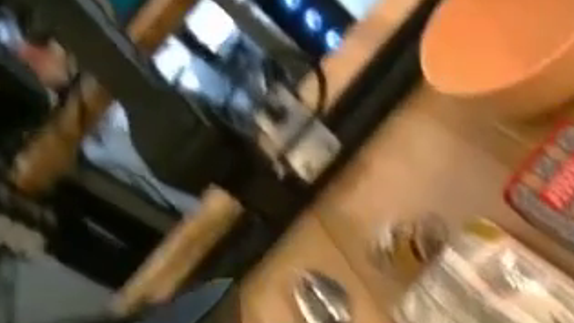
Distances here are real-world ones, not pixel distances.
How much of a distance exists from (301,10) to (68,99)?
102.7 centimetres

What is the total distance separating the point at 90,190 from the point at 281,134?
1.142m

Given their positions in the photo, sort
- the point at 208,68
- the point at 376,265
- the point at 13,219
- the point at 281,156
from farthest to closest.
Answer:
the point at 208,68, the point at 13,219, the point at 281,156, the point at 376,265

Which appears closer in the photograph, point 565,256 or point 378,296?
point 565,256

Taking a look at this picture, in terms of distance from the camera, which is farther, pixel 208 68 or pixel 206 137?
pixel 208 68

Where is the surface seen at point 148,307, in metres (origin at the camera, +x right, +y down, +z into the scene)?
(-0.132, 0.142, 0.593)

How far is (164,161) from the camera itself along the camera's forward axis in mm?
524

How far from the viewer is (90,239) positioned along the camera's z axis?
1830mm

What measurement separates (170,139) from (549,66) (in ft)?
1.017

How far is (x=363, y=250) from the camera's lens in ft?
1.637

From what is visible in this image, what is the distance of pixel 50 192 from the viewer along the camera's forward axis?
168.4cm

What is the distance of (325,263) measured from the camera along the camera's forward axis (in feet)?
1.730

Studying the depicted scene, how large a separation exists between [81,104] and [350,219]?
1184 mm

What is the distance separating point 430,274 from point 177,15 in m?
1.161

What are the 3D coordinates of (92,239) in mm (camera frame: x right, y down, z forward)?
(-562, 233, 1829)

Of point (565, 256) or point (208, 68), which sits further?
point (208, 68)

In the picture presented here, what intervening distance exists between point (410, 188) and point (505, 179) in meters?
0.093

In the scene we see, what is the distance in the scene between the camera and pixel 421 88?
56.4 centimetres

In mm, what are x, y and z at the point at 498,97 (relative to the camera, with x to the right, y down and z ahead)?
(142, -43, 389)

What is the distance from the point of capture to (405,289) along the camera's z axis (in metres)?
0.440

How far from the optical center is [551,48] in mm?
444

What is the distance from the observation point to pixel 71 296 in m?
1.701

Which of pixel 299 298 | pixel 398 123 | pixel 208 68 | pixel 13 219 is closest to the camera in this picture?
pixel 299 298
